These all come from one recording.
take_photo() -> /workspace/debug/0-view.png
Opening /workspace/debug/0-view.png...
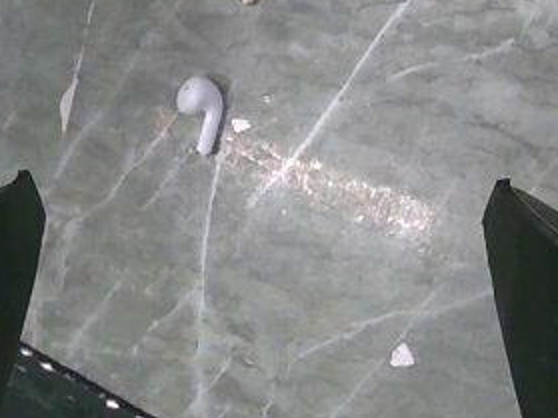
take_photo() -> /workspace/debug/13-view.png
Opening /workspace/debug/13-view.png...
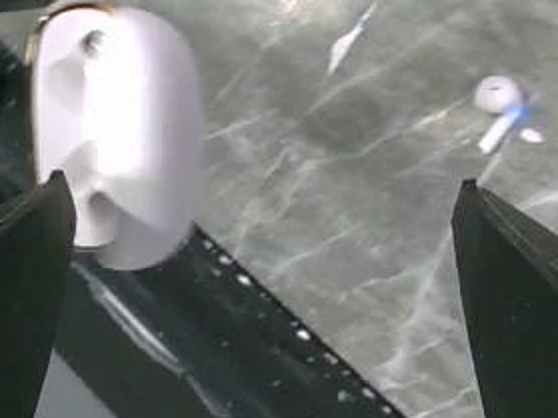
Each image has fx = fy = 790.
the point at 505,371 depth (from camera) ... 118 millimetres
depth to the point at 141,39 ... 152 millimetres
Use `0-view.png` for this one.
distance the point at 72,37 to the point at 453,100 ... 170 millimetres
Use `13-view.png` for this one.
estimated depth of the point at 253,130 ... 365 millimetres
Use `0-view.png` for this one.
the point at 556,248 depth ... 111 millimetres
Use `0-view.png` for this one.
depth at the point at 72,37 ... 341 millimetres
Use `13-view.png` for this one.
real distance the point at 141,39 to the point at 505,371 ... 90 millimetres
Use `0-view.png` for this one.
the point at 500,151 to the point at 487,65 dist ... 30 millimetres
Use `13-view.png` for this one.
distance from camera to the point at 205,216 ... 388 millimetres
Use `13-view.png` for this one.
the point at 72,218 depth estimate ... 150 millimetres
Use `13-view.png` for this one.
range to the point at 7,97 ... 431 millimetres
